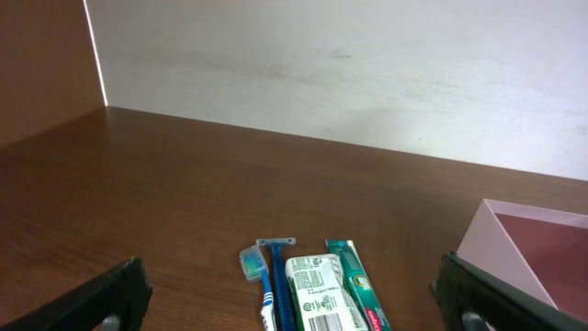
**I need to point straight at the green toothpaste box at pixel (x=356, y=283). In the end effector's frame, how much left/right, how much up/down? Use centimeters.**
Move the gripper 6.2 centimeters right and 16.0 centimeters down.

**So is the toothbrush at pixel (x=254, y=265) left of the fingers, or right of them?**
Hmm, left.

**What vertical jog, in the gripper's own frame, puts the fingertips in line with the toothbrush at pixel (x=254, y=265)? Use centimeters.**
The up/down move of the end effector in its own frame that lines it up with the toothbrush at pixel (x=254, y=265) is 15.8 centimeters down.

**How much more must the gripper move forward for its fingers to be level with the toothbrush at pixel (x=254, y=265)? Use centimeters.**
It's 16.4 centimeters.

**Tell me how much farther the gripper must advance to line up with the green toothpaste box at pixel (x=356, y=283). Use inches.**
5.6 inches ahead.

